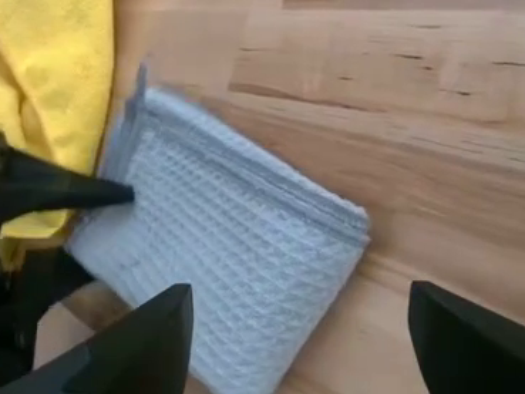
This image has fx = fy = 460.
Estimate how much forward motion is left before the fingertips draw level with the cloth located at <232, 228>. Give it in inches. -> 5.1 inches
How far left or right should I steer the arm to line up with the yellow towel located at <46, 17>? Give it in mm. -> 163 millimetres left
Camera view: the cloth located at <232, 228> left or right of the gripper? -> Left
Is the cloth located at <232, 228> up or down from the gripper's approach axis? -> Down
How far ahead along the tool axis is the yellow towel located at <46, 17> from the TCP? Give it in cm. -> 26.1 centimetres
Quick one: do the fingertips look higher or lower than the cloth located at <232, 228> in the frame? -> Lower
